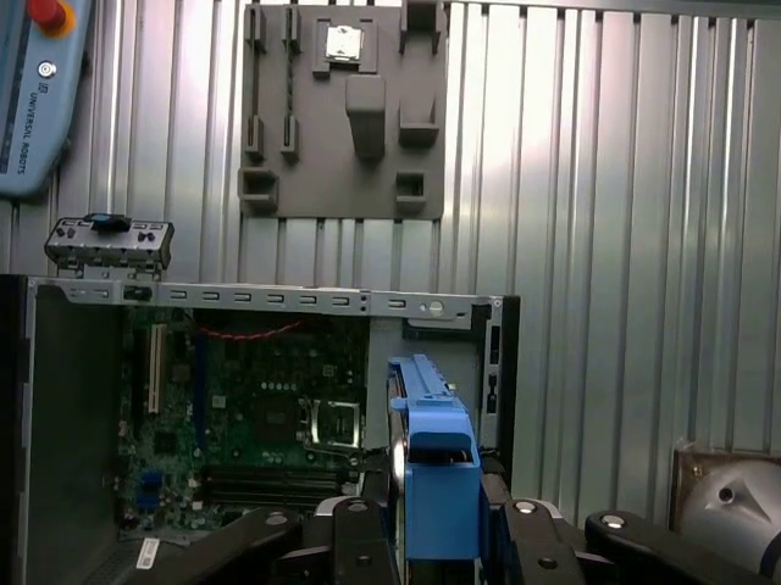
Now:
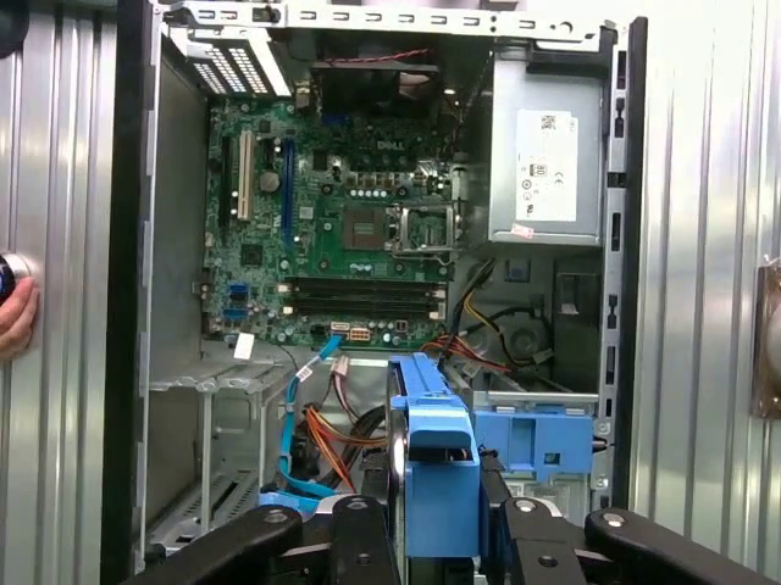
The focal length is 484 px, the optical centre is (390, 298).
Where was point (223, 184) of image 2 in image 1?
[136, 374]
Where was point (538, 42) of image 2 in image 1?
[409, 320]
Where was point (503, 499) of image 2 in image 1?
on the gripper
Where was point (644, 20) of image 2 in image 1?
[517, 298]
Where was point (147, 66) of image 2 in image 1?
[21, 341]
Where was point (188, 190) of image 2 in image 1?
[96, 392]
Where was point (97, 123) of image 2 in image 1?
hidden
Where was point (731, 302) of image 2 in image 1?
[646, 484]
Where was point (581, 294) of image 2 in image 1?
hidden
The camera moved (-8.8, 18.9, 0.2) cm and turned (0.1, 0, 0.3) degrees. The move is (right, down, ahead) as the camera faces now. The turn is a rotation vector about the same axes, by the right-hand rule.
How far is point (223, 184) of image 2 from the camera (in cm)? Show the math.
Same point in image 1: (136, 374)
Lens distortion: small
Without the rotation = (136, 374) rotated by (-0.1, 0, -0.3) degrees = (136, 376)
Disparity in y = 376 - 184 = 192 px
Pixels from centre = 376 - 298 = 78 px
Depth = (focal length · move down - pixels from centre · move ahead) / disparity = (484 · 18.9 - 78 · 0.2) / 192 = (9147.6 - 15.6) / 192 = 9132 / 192 = 47.6 cm
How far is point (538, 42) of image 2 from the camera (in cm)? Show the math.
Same point in image 1: (409, 320)
Lens distortion: small
Without the rotation = (409, 320) rotated by (-0.1, 0, -0.3) degrees = (409, 321)
Disparity in y = 321 - 42 = 279 px
Pixels from centre = 321 - 298 = 23 px
Depth = (focal length · move down - pixels from centre · move ahead) / disparity = (484 · 18.9 - 23 · 0.2) / 279 = (9147.6 - 4.6) / 279 = 9143 / 279 = 32.8 cm
